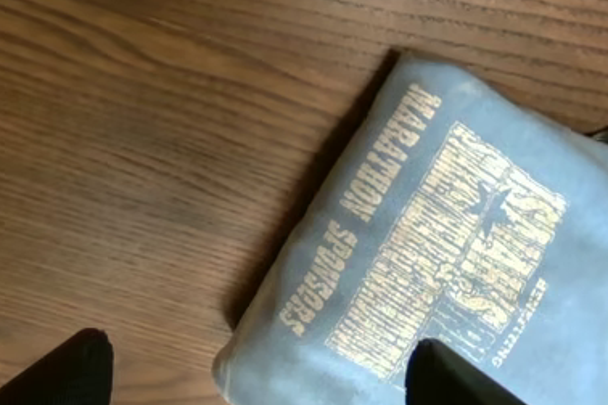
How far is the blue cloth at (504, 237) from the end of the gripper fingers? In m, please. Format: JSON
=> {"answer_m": 0.124}
